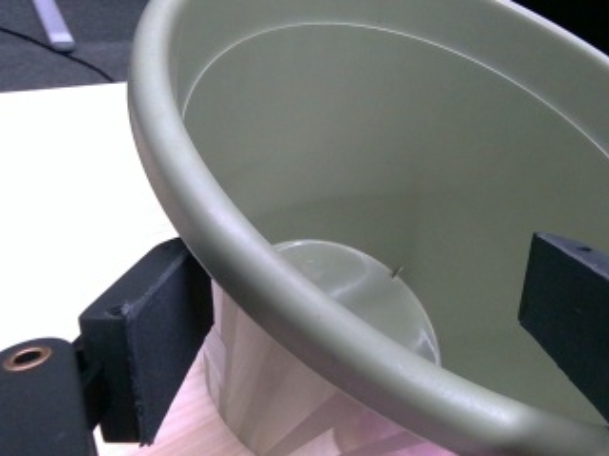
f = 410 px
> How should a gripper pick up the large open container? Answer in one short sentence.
Pinch the rim firmly with one jaw inside and one outside, then lift slowly.
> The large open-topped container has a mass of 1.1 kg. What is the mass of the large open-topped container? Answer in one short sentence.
Its mass is 1.1 kg.
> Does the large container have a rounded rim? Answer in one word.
Yes
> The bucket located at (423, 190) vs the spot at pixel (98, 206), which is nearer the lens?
The bucket located at (423, 190)
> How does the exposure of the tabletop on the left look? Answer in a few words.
Very bright and overexposed.
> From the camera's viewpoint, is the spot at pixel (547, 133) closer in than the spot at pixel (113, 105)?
Yes
